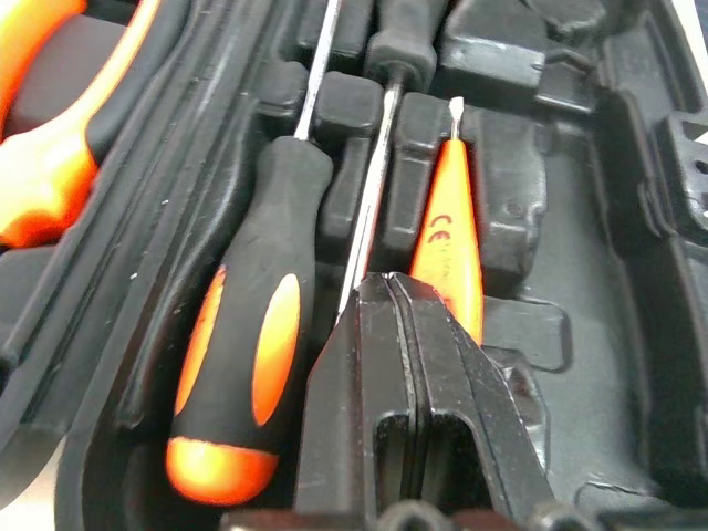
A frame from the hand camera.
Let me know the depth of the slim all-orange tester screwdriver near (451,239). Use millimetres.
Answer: 108
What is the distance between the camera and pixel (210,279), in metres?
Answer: 0.099
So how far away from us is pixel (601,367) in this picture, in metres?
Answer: 0.115
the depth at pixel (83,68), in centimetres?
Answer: 12.0
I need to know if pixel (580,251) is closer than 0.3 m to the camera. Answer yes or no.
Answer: Yes
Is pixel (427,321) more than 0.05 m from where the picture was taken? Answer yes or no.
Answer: Yes
